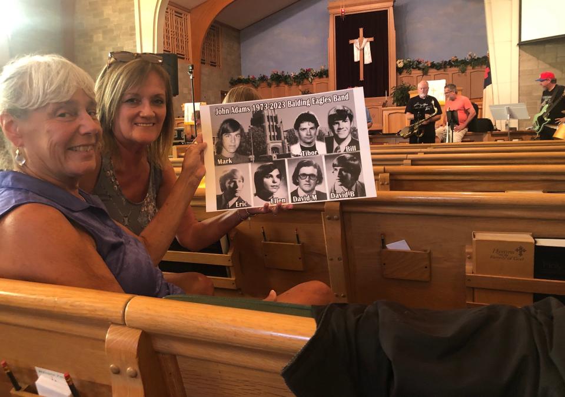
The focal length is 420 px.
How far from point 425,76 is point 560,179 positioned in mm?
10276

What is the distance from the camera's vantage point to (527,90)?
28.4 ft

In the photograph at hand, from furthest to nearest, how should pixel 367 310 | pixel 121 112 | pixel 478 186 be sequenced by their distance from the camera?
1. pixel 478 186
2. pixel 121 112
3. pixel 367 310

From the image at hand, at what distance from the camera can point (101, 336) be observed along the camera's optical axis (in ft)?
2.21

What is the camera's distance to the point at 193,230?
5.23 ft

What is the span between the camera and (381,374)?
0.51 m

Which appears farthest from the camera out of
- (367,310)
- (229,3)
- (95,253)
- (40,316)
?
(229,3)

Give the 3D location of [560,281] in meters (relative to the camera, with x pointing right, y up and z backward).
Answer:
(0.79, -0.23, -1.18)

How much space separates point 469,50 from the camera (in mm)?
10977

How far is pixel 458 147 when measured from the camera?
3648 millimetres

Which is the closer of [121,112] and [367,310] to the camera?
[367,310]

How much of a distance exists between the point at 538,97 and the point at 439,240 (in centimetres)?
889

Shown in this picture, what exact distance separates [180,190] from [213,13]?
1048 centimetres

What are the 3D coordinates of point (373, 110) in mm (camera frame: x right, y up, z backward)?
(2497, 2408, -11484)

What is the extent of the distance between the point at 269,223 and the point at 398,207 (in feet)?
1.64

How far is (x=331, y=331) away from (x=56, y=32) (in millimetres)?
9931

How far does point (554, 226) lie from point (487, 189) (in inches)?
35.3

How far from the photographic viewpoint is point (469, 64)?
10.7 metres

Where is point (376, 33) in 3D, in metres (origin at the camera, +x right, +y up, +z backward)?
(2.62, 4.58, -11.59)

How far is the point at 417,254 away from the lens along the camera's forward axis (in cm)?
138

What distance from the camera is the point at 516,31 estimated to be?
857cm

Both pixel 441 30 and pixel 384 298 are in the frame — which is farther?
pixel 441 30
